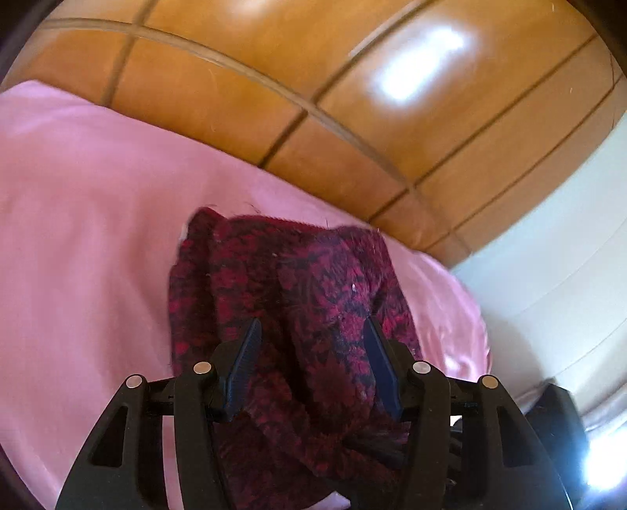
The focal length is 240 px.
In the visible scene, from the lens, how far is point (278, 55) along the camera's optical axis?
0.313 m

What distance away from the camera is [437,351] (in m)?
0.500

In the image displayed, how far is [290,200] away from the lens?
44.8 centimetres

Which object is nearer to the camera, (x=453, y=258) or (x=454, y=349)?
(x=454, y=349)

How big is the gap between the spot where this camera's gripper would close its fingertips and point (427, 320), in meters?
0.519

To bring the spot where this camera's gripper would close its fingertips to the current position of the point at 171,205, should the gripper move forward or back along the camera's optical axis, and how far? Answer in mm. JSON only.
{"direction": "forward", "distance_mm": 124}

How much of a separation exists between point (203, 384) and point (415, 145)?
0.648 m

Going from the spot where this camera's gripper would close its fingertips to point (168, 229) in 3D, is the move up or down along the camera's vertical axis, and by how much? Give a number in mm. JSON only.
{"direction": "up", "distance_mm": 70}

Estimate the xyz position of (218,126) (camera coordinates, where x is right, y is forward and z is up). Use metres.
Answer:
(-0.189, 0.405, 0.272)

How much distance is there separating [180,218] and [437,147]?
0.619m

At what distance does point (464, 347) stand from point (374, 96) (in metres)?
0.742

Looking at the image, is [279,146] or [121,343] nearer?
[121,343]

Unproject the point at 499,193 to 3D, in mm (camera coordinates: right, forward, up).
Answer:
(710, 689, 258)

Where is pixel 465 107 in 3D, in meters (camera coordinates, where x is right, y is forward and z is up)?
(0.383, 0.422, 0.384)

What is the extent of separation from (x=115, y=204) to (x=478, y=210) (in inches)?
40.73

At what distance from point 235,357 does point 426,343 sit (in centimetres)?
51.1

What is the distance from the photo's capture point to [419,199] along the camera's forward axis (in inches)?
27.15

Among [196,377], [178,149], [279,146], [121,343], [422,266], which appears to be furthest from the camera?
[422,266]

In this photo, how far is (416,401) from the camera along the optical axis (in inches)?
2.48

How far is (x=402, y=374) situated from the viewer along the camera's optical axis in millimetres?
75

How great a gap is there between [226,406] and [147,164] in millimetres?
334

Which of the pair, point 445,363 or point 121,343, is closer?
point 121,343

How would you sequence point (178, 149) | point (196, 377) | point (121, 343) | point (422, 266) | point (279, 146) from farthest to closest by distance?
point (422, 266)
point (279, 146)
point (178, 149)
point (121, 343)
point (196, 377)

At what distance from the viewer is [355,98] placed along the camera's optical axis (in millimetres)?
414

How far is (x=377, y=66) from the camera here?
0.352 m

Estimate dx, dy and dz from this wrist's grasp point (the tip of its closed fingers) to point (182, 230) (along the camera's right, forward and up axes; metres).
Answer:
(-0.149, 0.117, 0.070)

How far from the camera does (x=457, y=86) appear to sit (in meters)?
0.377
